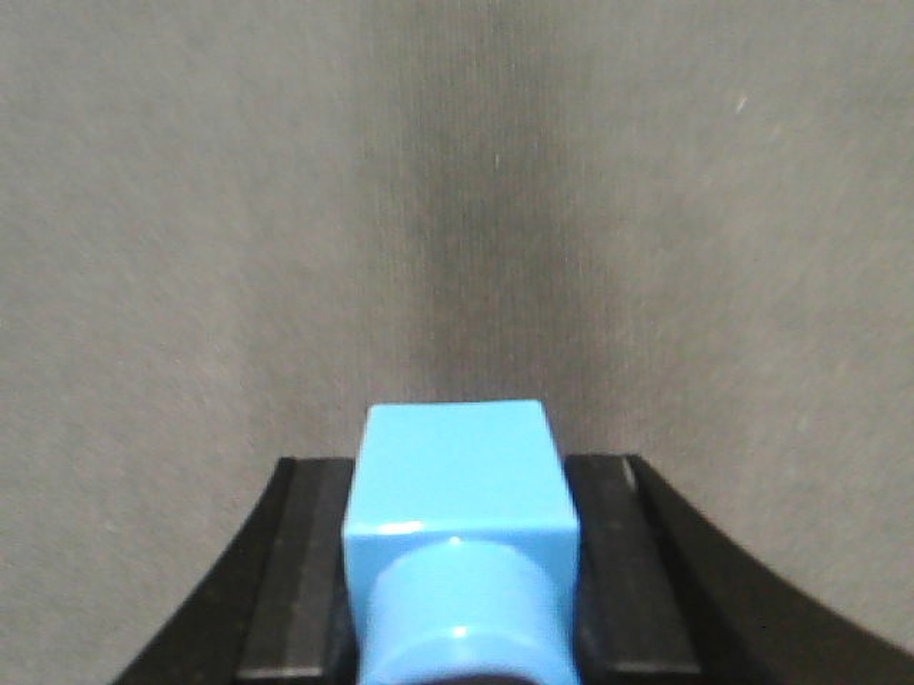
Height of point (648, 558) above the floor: 15.9 cm
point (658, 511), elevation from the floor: 15.4 cm
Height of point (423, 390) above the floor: 0.0 cm
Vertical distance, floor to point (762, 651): 18.1 cm
